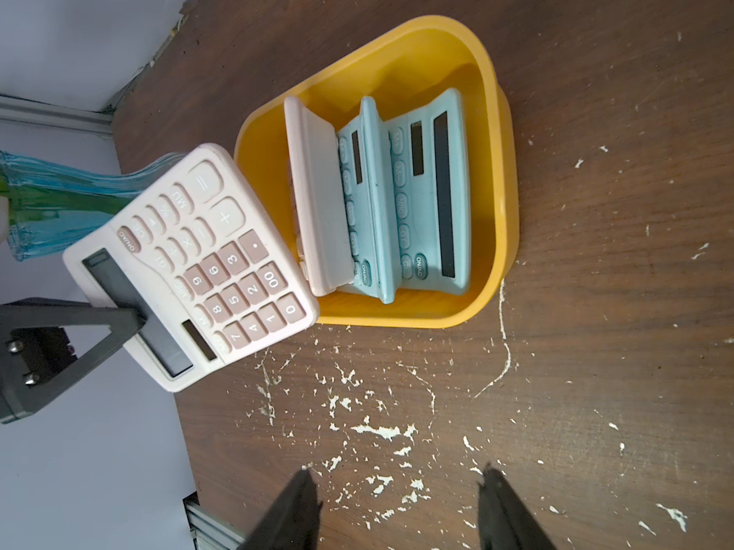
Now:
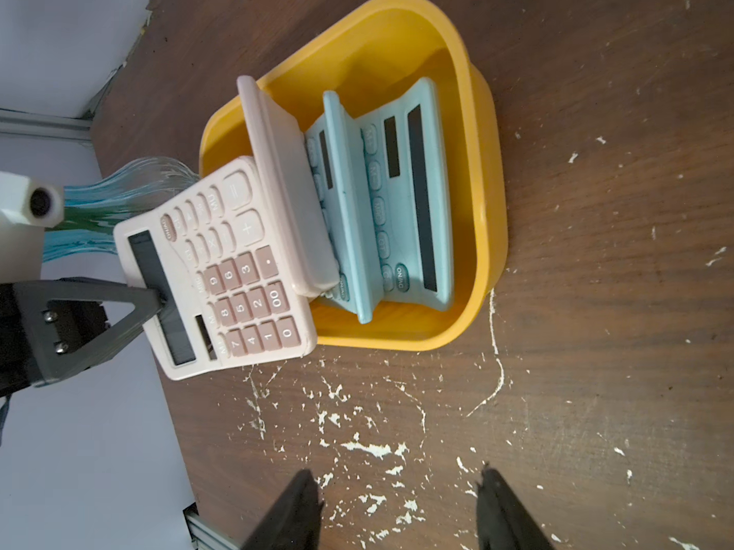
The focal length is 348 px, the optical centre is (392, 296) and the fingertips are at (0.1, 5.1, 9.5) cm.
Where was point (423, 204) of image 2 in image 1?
[445, 200]
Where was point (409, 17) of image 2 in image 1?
[442, 36]
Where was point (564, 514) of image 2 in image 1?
[562, 487]
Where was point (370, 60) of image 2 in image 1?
[402, 71]
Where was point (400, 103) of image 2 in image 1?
[427, 110]
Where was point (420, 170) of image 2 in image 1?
[444, 169]
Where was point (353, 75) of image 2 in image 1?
[386, 83]
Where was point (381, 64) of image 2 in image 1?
[411, 75]
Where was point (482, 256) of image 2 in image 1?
[501, 247]
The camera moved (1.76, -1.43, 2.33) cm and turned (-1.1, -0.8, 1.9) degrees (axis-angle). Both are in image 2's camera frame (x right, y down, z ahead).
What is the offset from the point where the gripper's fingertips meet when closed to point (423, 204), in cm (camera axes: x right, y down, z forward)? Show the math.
Match in image 1: (445, 200)
Lens distortion: small
Corrected for the turn = (445, 200) rotated by (1.1, 0.8, -1.9) degrees = (447, 191)
Disparity in x = 447 - 423 = 24 px
Pixels from centre = 447 - 392 = 55 px
Depth = (focal length * move right - pixels from centre * move ahead) / disparity = (348 * 1.76 - 55 * 2.33) / 24 = (612.48 - 128.15) / 24 = 484.33 / 24 = 20.2 cm
Right of the camera: about 1.8 cm
Down from the camera: about -5.0 cm
Offset = (right, down, depth) - fingertips = (1.8, -5.0, 20.2) - (0.1, 5.1, 9.5) = (1.7, -10.1, 10.7) cm
Between the fingers? no
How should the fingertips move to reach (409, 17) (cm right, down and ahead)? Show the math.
Match in image 1: (442, 36)
Lens distortion: small
Corrected for the turn = (442, 36) rotated by (1.1, 0.8, -1.9) degrees = (439, 23)
Disparity in x = 439 - 409 = 30 px
Pixels from centre = 439 - 392 = 47 px
Depth = (focal length * move right - pixels from centre * move ahead) / disparity = (348 * 1.76 - 47 * 2.33) / 30 = (612.48 - 109.51) / 30 = 502.97 / 30 = 16.8 cm
Right of the camera: about 0.8 cm
Down from the camera: about -12.6 cm
Offset = (right, down, depth) - fingertips = (0.8, -12.6, 16.8) - (0.1, 5.1, 9.5) = (0.7, -17.7, 7.3) cm
Between the fingers? no
